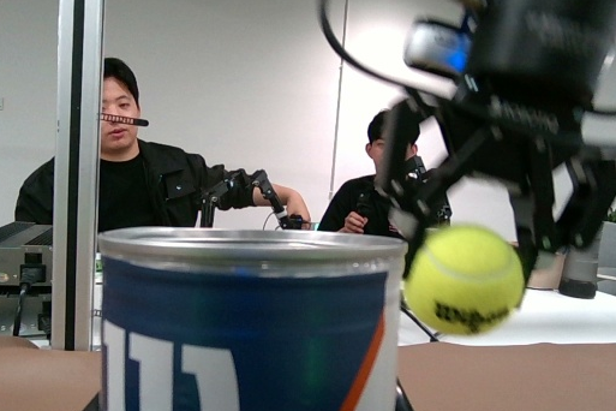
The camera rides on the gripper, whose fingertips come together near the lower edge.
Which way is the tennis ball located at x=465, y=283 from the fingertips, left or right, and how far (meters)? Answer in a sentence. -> The sideways correction needed to align the end effector with the tennis ball located at x=465, y=283 is 0.097m to the right.
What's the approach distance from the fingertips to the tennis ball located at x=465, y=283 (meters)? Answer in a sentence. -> The approach depth from the fingertips to the tennis ball located at x=465, y=283 is about 0.062m.
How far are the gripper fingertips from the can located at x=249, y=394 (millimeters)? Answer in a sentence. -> From the end effector fingertips to the can located at x=249, y=394 it is 84mm.
